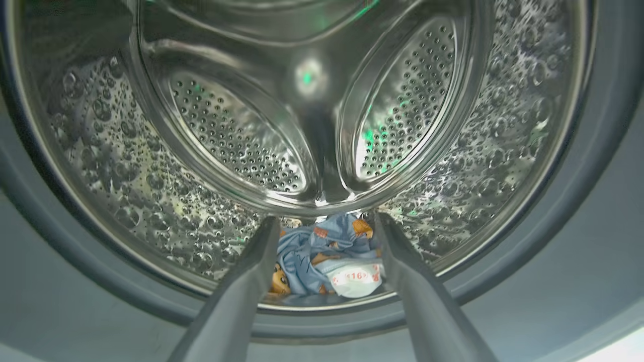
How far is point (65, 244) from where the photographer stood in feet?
0.524

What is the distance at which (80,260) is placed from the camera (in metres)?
0.165

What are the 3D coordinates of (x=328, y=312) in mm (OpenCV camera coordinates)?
(6, 105, 215)

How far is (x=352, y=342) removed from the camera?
0.652 feet

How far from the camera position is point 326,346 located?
0.647 ft

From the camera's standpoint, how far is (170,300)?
19.4 centimetres

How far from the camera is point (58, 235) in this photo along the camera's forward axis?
0.514ft

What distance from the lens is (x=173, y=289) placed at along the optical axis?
201 millimetres

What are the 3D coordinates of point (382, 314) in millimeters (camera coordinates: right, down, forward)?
(51, 105, 210)

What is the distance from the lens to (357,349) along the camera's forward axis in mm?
195

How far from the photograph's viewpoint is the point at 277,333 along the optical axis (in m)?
0.203
